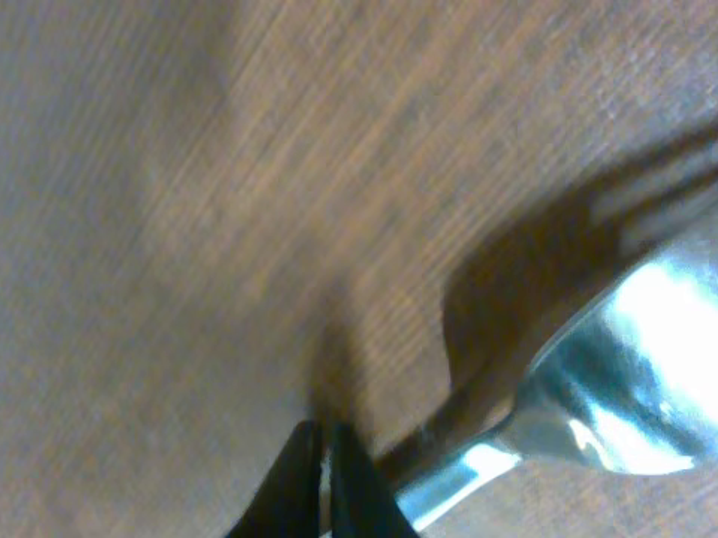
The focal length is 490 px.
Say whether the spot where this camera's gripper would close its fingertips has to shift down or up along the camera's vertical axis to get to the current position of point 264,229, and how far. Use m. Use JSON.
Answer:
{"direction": "up", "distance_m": 0.042}

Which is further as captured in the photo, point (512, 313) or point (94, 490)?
point (94, 490)

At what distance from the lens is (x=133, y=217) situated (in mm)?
93

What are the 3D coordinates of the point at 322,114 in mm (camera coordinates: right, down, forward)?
(-6, -26, 82)

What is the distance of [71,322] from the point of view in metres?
0.10

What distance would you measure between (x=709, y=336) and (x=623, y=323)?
1.2 cm

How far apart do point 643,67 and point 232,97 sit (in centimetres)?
6.4

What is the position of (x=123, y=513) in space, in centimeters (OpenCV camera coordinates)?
(-5.6, 5.8, 11.1)

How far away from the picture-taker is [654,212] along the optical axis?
0.250 feet

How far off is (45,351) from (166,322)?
34 millimetres

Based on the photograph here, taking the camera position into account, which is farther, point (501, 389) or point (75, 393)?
point (75, 393)

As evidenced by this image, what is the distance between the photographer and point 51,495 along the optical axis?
0.12 m

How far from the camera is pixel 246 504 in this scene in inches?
4.07

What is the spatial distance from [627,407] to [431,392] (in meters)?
0.03

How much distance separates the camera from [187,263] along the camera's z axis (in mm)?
93

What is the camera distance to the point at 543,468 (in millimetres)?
89

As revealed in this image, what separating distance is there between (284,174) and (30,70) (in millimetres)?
57

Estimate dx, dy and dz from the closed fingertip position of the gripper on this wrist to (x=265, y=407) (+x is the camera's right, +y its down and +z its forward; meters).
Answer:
(-0.011, -0.007, 0.002)

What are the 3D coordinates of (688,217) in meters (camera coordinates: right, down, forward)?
(0.049, -0.008, 0.075)

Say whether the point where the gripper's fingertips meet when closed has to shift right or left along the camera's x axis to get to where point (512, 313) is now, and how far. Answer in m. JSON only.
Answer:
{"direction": "right", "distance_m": 0.033}

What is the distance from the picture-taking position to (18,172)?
0.10 meters

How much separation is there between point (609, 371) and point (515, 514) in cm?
3.4

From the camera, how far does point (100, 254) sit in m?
0.10

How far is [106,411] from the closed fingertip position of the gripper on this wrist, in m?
0.05
